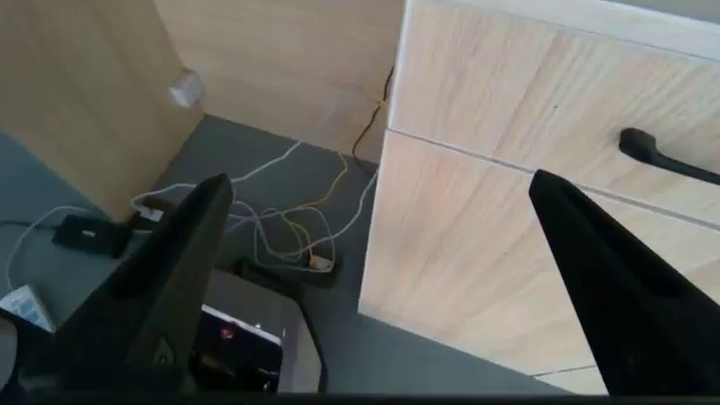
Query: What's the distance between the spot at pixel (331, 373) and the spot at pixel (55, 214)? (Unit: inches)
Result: 38.1in.
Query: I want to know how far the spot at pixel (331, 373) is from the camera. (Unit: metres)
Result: 0.996m.
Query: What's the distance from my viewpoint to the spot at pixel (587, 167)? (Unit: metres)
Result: 0.279m.
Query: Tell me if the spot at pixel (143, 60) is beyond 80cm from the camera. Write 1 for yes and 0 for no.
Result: 1
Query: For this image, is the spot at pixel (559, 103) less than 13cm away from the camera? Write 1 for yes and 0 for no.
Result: 0
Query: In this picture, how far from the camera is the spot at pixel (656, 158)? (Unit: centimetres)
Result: 23.5cm.
